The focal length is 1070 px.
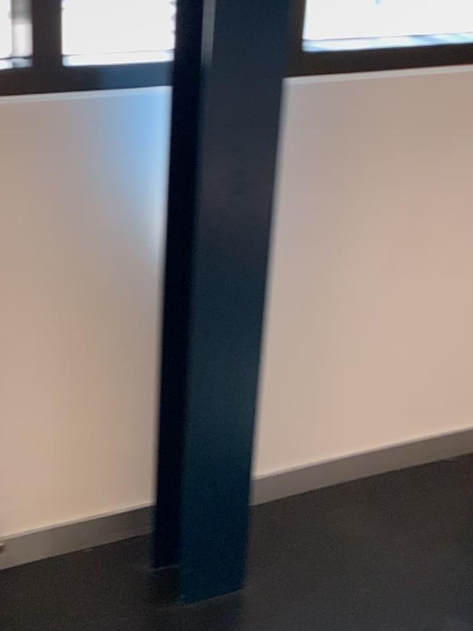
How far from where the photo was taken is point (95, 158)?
214 centimetres

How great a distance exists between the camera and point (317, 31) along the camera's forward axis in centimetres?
238

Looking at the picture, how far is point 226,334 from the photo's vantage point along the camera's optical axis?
2.12 metres

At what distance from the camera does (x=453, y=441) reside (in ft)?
10.1

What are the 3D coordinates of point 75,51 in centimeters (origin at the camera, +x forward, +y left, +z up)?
(206, 31, 51)

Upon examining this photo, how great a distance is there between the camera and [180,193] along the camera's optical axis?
1980 mm

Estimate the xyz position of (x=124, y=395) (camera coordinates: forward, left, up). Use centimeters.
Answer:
(232, 24, -17)

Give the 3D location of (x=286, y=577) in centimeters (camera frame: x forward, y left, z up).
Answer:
(243, -11, -59)

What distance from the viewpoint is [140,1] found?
6.44 ft

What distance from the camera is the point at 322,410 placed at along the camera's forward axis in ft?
9.11

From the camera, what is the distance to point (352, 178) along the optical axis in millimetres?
2539

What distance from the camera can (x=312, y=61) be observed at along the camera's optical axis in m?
2.35

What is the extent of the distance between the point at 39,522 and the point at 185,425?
0.51 metres
